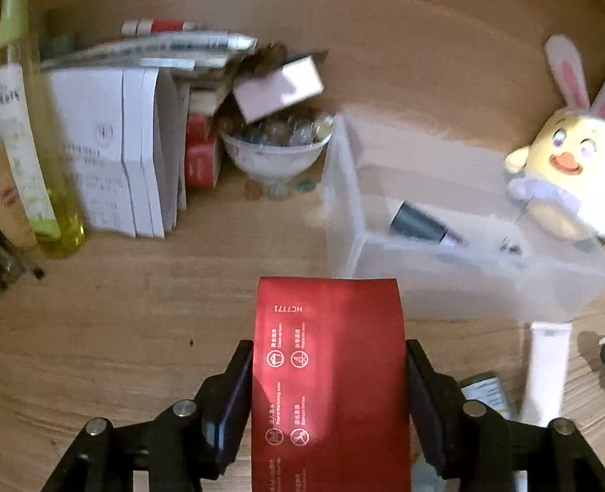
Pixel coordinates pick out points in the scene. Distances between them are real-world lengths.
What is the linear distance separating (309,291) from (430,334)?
131mm

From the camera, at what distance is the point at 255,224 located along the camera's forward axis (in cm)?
26.2

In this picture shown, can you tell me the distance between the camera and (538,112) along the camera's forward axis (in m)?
0.33

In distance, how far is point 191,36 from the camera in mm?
190

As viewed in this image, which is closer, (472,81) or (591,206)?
(591,206)

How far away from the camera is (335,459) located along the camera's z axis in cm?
8.0

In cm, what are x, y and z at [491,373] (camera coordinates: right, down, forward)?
(13.4, 9.0, 18.2)

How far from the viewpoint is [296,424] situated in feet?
0.29

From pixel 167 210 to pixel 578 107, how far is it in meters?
0.50

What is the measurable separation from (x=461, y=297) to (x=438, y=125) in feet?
0.85

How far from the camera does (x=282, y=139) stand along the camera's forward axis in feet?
0.85

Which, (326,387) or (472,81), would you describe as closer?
(326,387)

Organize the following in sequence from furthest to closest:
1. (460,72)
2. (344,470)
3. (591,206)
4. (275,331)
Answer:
(460,72) > (591,206) > (275,331) > (344,470)

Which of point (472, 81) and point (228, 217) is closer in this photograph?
point (228, 217)

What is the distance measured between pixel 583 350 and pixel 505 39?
0.36 m

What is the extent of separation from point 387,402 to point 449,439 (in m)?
0.03

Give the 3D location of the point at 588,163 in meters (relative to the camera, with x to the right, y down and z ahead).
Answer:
(0.331, -0.106, 0.248)

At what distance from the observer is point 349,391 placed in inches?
3.67

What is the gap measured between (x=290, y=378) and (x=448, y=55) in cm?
36.9

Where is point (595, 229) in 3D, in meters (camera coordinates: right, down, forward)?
(0.328, -0.027, 0.243)

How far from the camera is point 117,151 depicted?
18.0cm

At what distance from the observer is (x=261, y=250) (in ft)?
0.80

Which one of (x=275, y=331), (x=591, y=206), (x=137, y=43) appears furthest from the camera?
(x=591, y=206)
